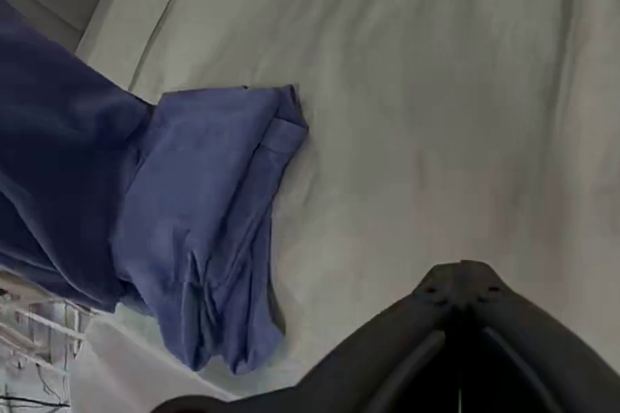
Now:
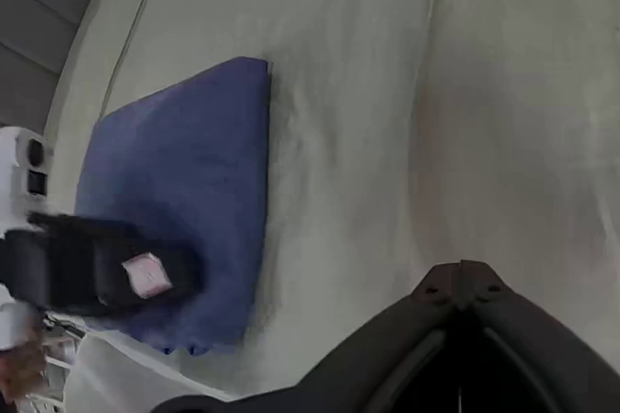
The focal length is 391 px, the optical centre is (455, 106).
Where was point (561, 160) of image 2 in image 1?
out of view
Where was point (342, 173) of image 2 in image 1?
[455, 196]
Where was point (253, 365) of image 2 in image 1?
hidden
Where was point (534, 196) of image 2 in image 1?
out of view
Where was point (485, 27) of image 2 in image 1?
out of view
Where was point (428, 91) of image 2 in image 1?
[561, 118]
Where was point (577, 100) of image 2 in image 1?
out of view
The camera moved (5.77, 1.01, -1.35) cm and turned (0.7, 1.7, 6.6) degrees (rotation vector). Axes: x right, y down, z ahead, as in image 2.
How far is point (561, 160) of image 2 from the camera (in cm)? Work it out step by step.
Same point in image 1: out of view, so can't triangulate
Estimated depth: about 15.9 cm
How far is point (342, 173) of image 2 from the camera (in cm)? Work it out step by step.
Same point in image 1: (455, 196)
Lens distortion: small
Corrected for the turn = (455, 196) rotated by (-0.7, -1.7, -6.6) degrees = (454, 201)
Disparity in x = 454 - 342 = 112 px
Pixels from centre = 454 - 455 = -1 px
Depth = (focal length * move right - pixels from centre * move ahead) / disparity = (391 * 5.77 - (-1) * (-1.35)) / 112 = (2256.07 - 1.35) / 112 = 2254.72 / 112 = 20.1 cm
